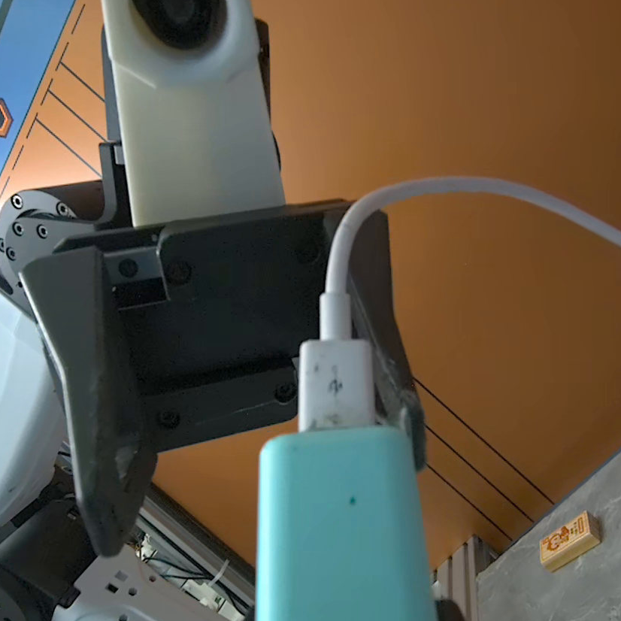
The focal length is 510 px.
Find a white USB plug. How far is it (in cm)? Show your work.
Location: (334, 382)
Endpoints: (299, 362), (372, 357)
Apparent size = sqrt((372 - 299)**2 + (362 - 357)**2) = 73 px
True size ~ 1.4 cm
Distance from the camera = focal length * true size / apparent size = 510 * 1.4 / 73 = 9.8 cm
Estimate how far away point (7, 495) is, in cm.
32.6
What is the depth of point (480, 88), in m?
0.52
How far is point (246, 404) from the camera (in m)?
0.17
